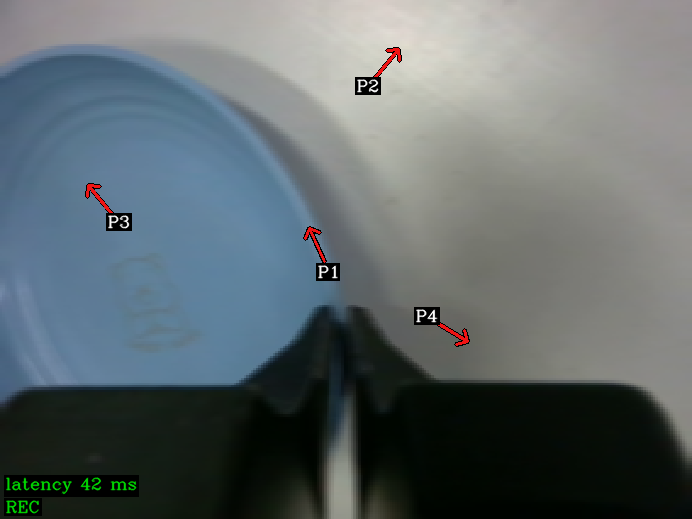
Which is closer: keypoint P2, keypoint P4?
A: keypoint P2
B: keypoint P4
A
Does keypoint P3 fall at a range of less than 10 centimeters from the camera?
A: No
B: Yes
A
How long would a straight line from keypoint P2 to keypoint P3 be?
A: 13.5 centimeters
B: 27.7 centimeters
A
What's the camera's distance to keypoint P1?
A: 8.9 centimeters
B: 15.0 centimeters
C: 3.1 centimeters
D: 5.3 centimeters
B
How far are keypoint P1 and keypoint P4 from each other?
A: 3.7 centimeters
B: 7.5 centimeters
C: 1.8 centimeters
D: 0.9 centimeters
B
